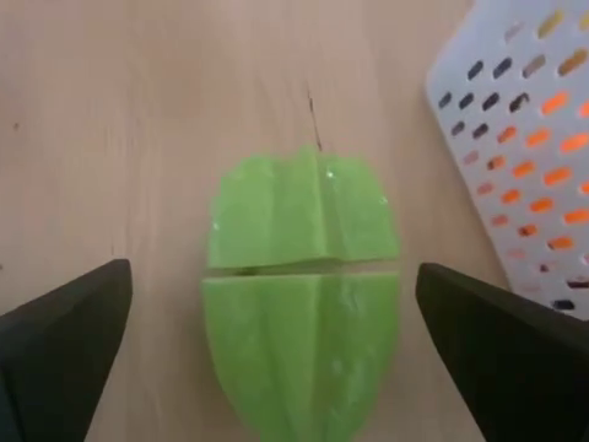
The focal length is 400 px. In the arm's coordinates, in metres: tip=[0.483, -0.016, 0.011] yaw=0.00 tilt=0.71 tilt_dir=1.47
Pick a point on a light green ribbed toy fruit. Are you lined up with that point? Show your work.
Light green ribbed toy fruit: pixel (302, 327)
Spot straight below the gripper: (277, 285)
Error right in the image ≈ 0.004 m
Error up in the image ≈ -0.012 m
Image right, in the arm's axes = (cos(yaw), sin(yaw)) = (cos(0.00), sin(0.00)) = (1.000, 0.000)
Image up, in the arm's axes = (-sin(yaw), cos(yaw)) = (0.000, 1.000)
Move = error right × image right + error up × image up = 0.004 × (1.000, 0.000) + (-0.012) × (0.000, 1.000) = (0.004, -0.012) m
Target = tip + move = (0.483, -0.016) + (0.004, -0.012) = (0.487, -0.028) m
Distance to move = √(0.004² + (-0.012)²) = 0.013 m
Lined up (within 0.02 m)? 0.013 < 0.02, so yes
